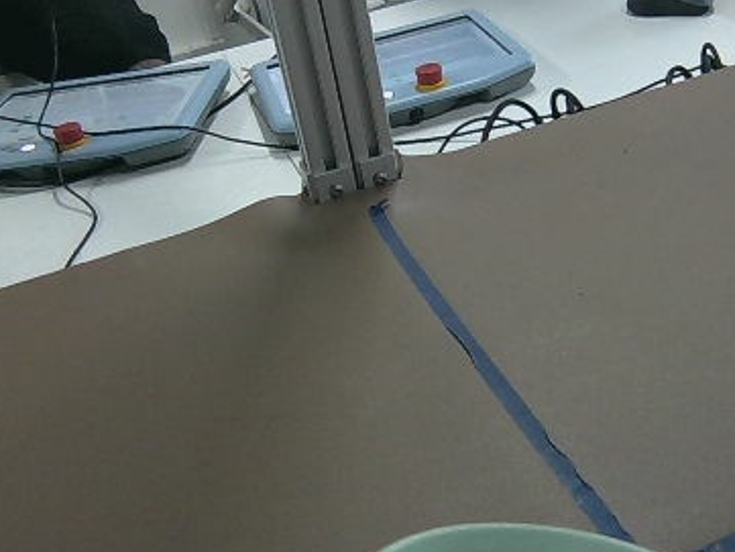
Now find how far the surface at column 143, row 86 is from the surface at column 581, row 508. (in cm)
90.7cm
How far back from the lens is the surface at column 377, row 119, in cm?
65.1cm
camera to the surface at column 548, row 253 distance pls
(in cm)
57.5cm
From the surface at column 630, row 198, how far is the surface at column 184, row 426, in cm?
31.6cm
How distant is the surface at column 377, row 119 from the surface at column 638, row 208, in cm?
18.7cm
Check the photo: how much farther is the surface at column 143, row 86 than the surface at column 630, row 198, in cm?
55.6cm
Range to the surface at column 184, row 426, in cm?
50.3cm
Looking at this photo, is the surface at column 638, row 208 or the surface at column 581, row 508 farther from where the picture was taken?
the surface at column 638, row 208
